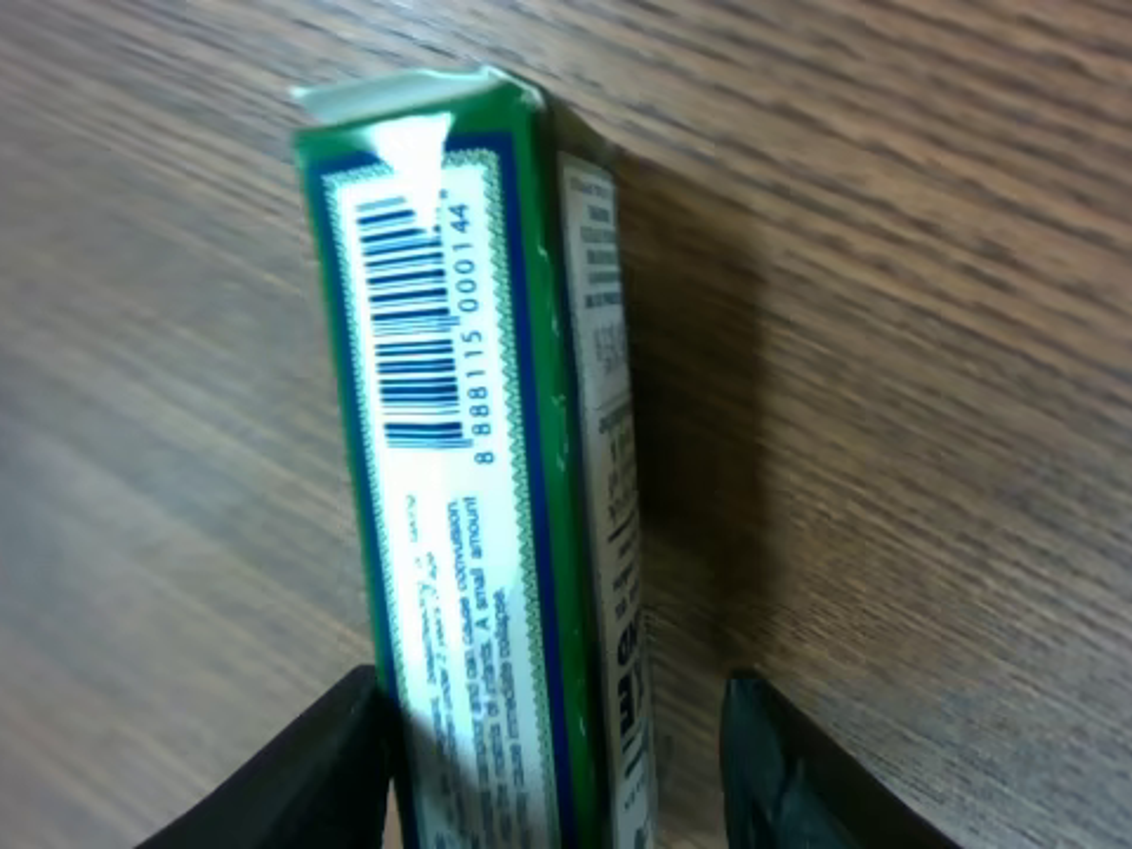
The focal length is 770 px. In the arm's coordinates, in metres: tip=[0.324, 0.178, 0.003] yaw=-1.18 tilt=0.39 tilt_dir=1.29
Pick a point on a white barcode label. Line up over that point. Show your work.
White barcode label: at (418, 239)
Where the gripper would land: (554, 703)
Gap right in the image ≈ -0.008 m
Gap up in the image ≈ 0.055 m
Image right, in the arm's axes = (cos(yaw), sin(yaw)) = (cos(-1.18), sin(-1.18)) = (0.381, -0.925)
Image up, in the arm's axes = (-sin(yaw), cos(yaw)) = (0.925, 0.381)
Move = gap right · image right + gap up · image up = -0.008 · (0.381, -0.925) + 0.055 · (0.925, 0.381) = (0.048, 0.028) m
New position = tip + move = (0.324, 0.178) + (0.048, 0.028) = (0.372, 0.206) m
Distance to move = √(0.048² + 0.028²) = 0.056 m
Lined up to begin with (within 0.02 m)? 0.056 ≥ 0.02, so no
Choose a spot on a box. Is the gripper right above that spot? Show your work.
Box: at (456, 166)
Where the gripper would land: (554, 703)
Gap right in the image ≈ -0.004 m
Gap up in the image ≈ 0.061 m
Image right, in the arm's axes = (cos(yaw), sin(yaw)) = (cos(-1.18), sin(-1.18)) = (0.381, -0.925)
Image up, in the arm's axes = (-sin(yaw), cos(yaw)) = (0.925, 0.381)
Move = gap right · image right + gap up · image up = -0.004 · (0.381, -0.925) + 0.061 · (0.925, 0.381) = (0.055, 0.027) m
New position = tip + move = (0.324, 0.178) + (0.055, 0.027) = (0.379, 0.205) m
Distance to move = √(0.055² + 0.027²) = 0.061 m
Lined up (within 0.02 m)? 0.061 ≥ 0.02, so no
